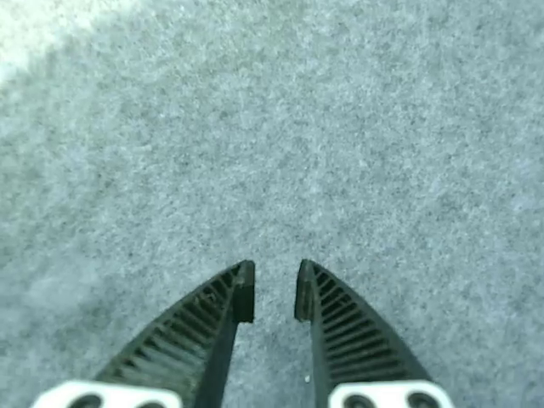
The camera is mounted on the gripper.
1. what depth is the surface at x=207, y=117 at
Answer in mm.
About 151 millimetres from the camera.
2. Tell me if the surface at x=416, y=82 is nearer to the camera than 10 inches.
Yep.
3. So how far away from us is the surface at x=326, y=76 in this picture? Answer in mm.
Estimated at 160 millimetres.
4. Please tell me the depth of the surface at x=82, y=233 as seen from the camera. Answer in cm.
Close to 13.9 centimetres.
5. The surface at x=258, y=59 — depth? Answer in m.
Looks like 0.158 metres.
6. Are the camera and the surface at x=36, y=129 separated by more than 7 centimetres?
Yep.
